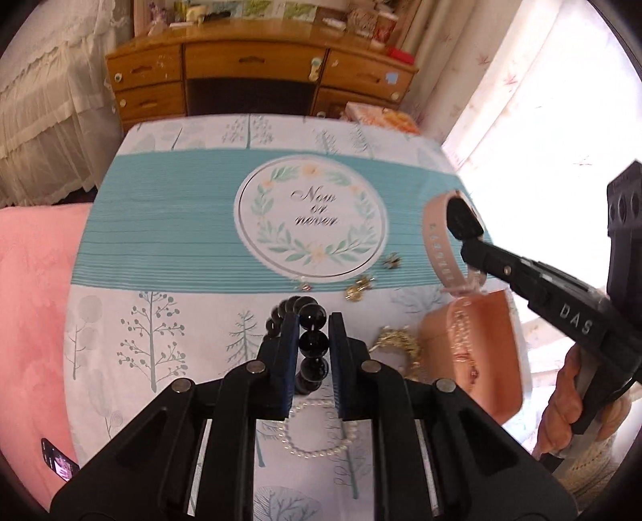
Q1. what is distance of the tablecloth at <169, 225> to the camera
Options: 8 cm | 15 cm | 26 cm
A1. 26 cm

Q2. distance from the tablecloth at <169, 225> to the surface at <267, 145>?
Options: 29 cm | 20 cm | 42 cm
A2. 20 cm

Q3. If I drew a straight line from the surface at <217, 351> to the surface at <147, 206>, how long would it be?
Options: 13 cm | 5 cm | 8 cm | 21 cm
A3. 21 cm

Q4. Could you estimate how far the surface at <230, 145> is from the camera?
Options: 22 cm | 35 cm | 56 cm
A4. 35 cm

Q5. how far behind the surface at <147, 206>, depth-wise, is the surface at <194, 108>?
Options: 49 cm | 24 cm
A5. 49 cm

Q6. Hey, which is nearer the camera, the surface at <380, 281> or the surface at <267, 145>?
Options: the surface at <380, 281> | the surface at <267, 145>
A6. the surface at <380, 281>

